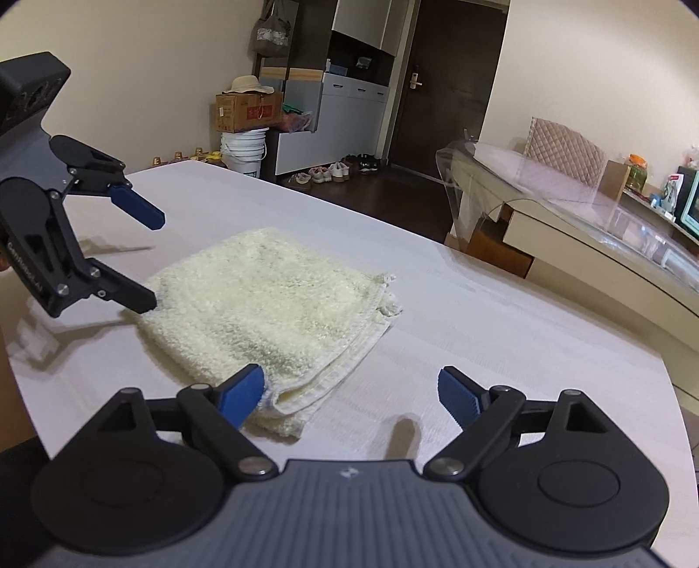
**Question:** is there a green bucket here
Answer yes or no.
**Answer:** no

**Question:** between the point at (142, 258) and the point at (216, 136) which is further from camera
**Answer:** point at (216, 136)

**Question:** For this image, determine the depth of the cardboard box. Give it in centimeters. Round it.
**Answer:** 169

